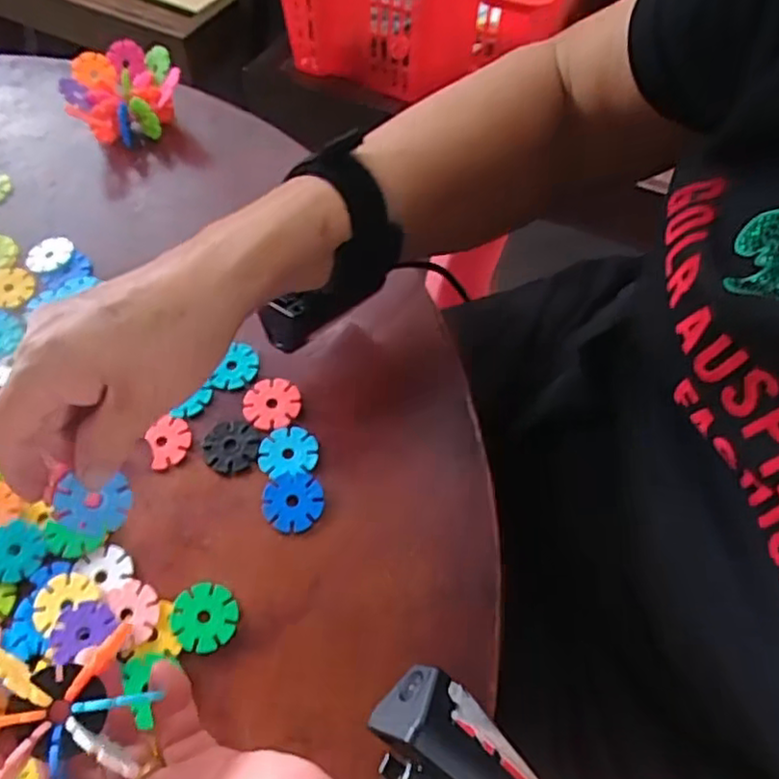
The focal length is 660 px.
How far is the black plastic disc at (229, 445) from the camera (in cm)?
36.4
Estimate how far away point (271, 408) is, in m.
0.37
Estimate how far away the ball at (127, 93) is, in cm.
49.6
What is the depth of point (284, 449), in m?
0.36
